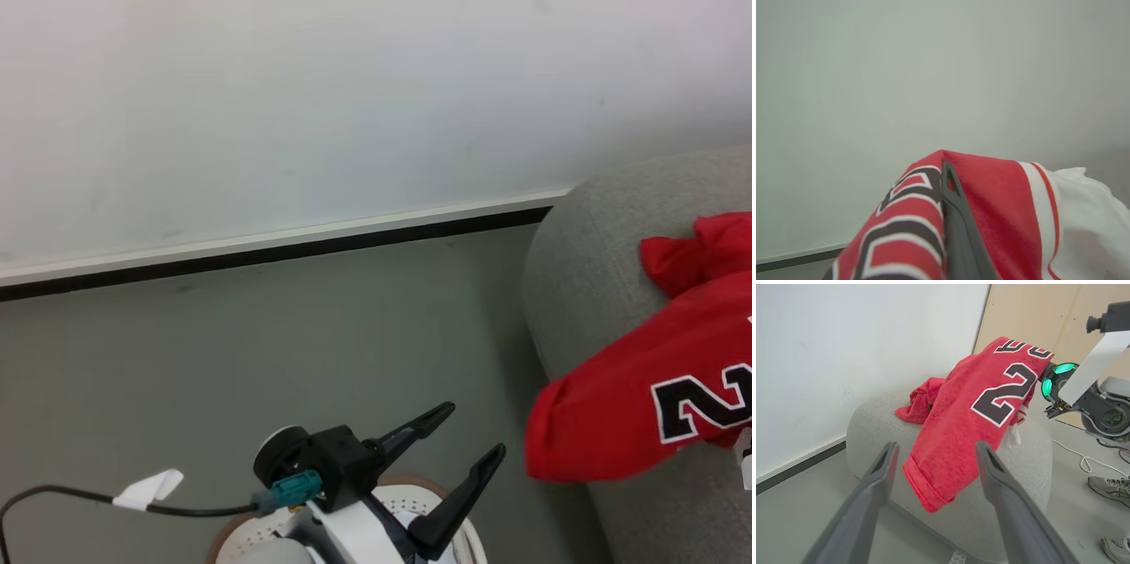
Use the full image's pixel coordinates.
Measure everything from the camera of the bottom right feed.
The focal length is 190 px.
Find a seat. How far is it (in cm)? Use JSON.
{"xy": [866, 427], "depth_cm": 51.0}
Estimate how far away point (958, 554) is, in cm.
56.2
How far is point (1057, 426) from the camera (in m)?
1.410
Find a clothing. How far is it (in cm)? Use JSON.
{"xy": [955, 420], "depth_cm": 25.0}
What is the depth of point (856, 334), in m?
0.671
